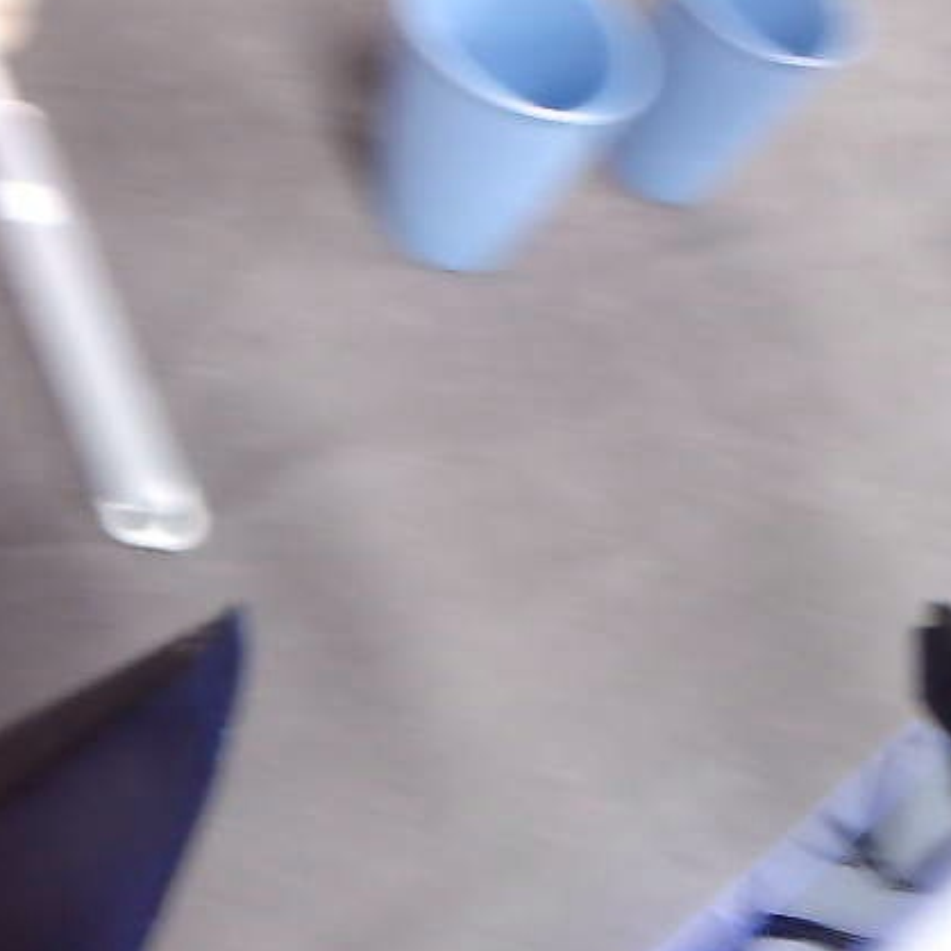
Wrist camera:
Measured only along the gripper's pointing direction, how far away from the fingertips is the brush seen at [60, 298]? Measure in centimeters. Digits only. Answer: 22.3
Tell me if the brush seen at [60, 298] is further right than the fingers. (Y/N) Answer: N
